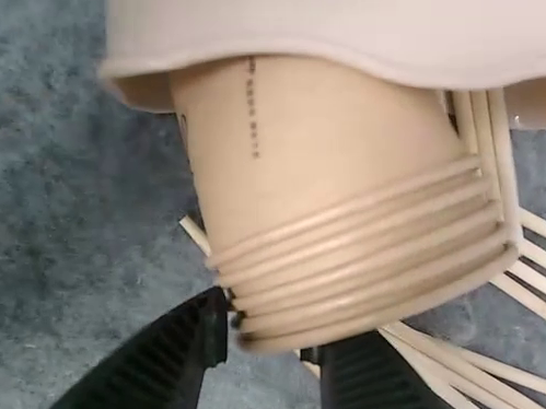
Any idea how far the spot at x=398, y=136 is from the cups at x=344, y=150?
1.3 centimetres
Give the depth of the cups at x=344, y=150 relative to the camera.
Options: 11.1 centimetres | 25.7 centimetres | 16.9 centimetres | 39.2 centimetres
11.1 centimetres
Verify: the spot at x=9, y=126 has smaller depth from the camera than the spot at x=386, y=314.
Options: Yes | No
No
Camera-to-spot at x=233, y=150 range?
Options: 11.1 centimetres | 7.5 centimetres
11.1 centimetres
